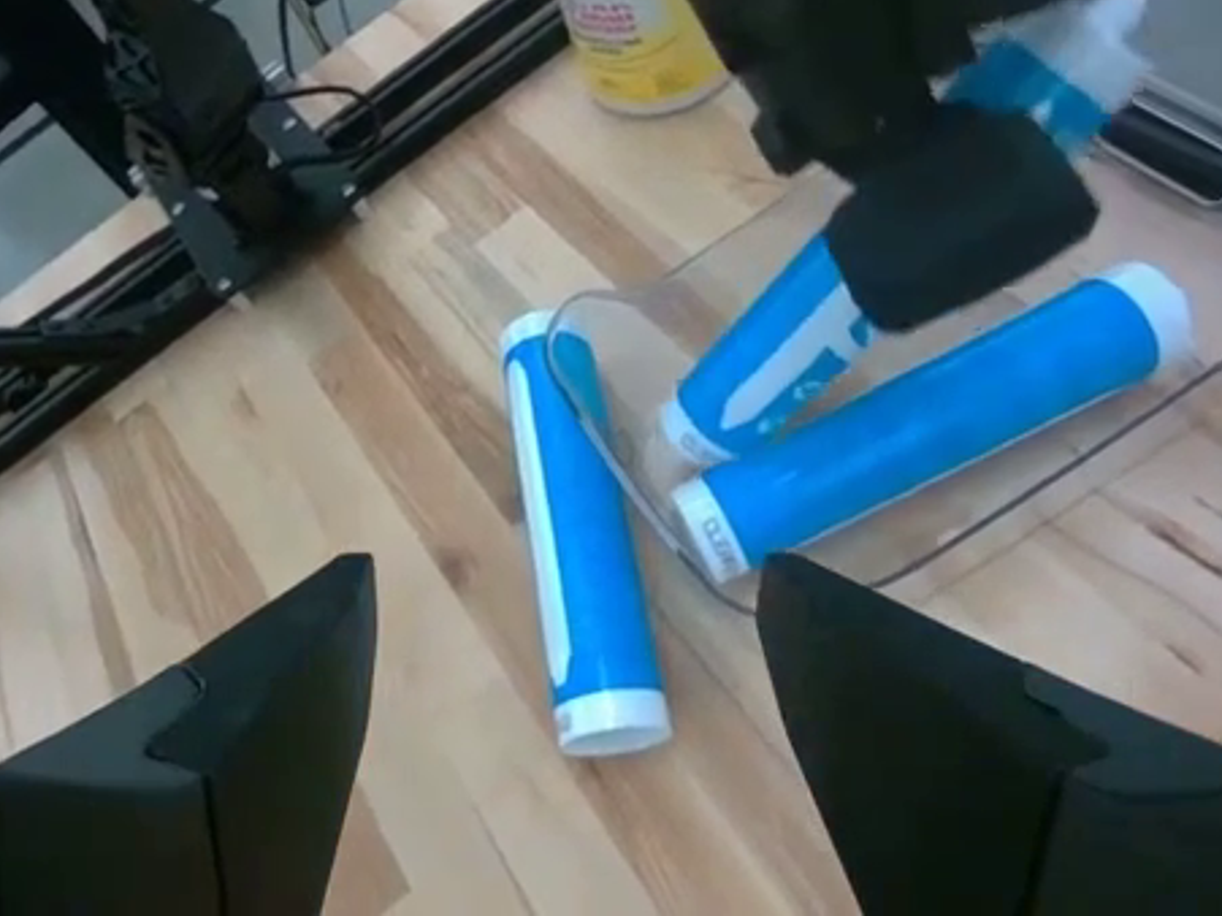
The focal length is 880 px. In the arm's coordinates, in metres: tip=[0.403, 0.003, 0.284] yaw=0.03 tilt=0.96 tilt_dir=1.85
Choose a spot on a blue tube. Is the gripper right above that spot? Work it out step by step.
Blue tube: at (1093, 342)
Going straight down, the gripper lands at: (765, 850)
Gap right in the image ≈ 0.162 m
Gap up in the image ≈ 0.177 m
Image right, in the arm's axes = (cos(yaw), sin(yaw)) = (cos(0.03), sin(0.03)) = (1.000, 0.030)
Image up, in the arm's axes = (-sin(yaw), cos(yaw)) = (-0.030, 1.000)
Move = gap right × image right + gap up × image up = 0.162 × (1.000, 0.030) + 0.177 × (-0.030, 1.000) = (0.157, 0.182) m
Target = tip + move = (0.403, 0.003) + (0.157, 0.182) = (0.560, 0.185) m
Length of the move = √(0.157² + 0.182²) = 0.240 m
Lined up (within 0.02 m)? 0.240 ≥ 0.02, so no
